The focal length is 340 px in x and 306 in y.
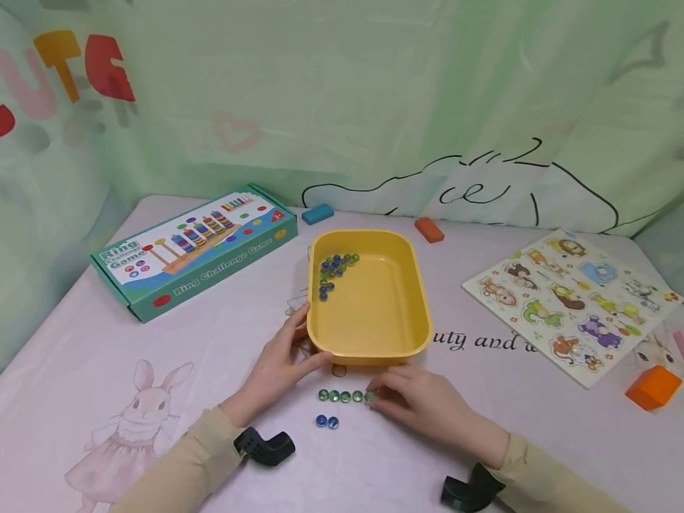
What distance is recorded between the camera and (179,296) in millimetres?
512

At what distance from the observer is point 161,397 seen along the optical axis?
42.2 cm

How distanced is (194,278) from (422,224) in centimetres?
42.9

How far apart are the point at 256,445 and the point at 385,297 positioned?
0.957ft

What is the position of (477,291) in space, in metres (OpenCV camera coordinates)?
(0.223, 0.063, 0.573)

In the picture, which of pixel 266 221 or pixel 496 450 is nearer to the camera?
pixel 496 450

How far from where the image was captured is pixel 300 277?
0.578 m

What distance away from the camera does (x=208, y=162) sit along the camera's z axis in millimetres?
632

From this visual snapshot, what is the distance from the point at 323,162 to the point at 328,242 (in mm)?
160

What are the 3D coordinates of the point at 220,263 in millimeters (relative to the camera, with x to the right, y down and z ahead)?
(-197, 13, 540)

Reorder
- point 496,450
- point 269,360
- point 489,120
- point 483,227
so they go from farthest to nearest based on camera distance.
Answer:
1. point 483,227
2. point 489,120
3. point 269,360
4. point 496,450

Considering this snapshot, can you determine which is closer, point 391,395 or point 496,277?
point 391,395

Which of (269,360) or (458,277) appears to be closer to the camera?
(269,360)

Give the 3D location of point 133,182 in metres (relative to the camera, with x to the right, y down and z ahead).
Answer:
(-0.404, -0.158, 0.642)

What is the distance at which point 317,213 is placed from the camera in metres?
0.666

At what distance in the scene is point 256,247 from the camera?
0.582m

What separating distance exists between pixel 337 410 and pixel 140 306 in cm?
31.8

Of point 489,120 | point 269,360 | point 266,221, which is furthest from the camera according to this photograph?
point 266,221

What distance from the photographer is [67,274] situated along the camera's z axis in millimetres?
523

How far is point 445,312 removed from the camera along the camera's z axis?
54.6 cm

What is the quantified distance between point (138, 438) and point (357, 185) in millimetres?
532

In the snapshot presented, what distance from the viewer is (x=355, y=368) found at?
0.476 m

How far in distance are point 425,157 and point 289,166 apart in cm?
23.9
